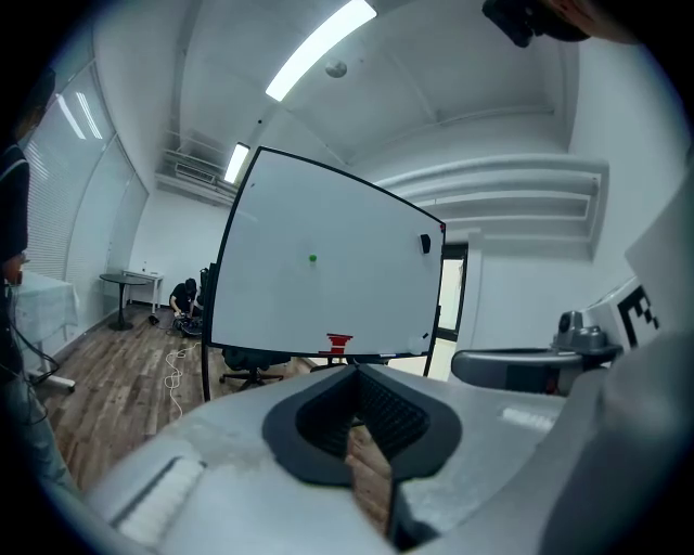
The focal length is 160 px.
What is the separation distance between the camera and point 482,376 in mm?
99

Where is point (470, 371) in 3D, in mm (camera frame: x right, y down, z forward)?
(101, 78, 110)

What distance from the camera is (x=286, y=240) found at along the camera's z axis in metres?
0.669

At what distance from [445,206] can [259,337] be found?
1621 mm

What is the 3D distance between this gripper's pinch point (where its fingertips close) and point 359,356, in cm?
78.0

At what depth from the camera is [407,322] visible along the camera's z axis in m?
0.931

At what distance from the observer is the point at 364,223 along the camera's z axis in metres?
0.818

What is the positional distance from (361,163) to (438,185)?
1400 mm

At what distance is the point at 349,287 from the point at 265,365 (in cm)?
113.5

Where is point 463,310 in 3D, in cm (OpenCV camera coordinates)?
(95.1, 25.9, 120.4)

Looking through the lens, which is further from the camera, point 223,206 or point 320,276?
point 223,206

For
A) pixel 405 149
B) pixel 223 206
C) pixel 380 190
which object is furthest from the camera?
pixel 223 206

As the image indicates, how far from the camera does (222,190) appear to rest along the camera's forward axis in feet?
8.990

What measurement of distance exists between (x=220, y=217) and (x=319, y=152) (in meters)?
2.669

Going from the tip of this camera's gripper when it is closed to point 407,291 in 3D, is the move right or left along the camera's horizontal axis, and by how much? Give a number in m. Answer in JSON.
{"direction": "right", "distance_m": 0.327}

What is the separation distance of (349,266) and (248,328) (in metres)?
0.532

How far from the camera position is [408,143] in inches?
57.05

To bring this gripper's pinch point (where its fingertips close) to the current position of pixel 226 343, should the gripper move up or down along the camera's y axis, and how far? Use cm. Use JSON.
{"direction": "down", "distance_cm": 21.2}

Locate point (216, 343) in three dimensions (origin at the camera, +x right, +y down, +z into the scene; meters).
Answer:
(-0.558, 0.265, 0.547)

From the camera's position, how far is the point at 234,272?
0.585 meters

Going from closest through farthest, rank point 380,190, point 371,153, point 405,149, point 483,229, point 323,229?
point 323,229, point 380,190, point 483,229, point 405,149, point 371,153

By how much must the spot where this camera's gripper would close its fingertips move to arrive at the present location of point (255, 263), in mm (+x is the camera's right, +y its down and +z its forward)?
(-398, -119, 508)

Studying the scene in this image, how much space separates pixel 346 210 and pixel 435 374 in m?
1.784

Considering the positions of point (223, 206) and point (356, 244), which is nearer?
point (356, 244)

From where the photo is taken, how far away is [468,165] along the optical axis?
717 millimetres

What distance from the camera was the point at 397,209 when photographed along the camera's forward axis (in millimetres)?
906

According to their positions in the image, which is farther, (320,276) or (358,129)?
(358,129)
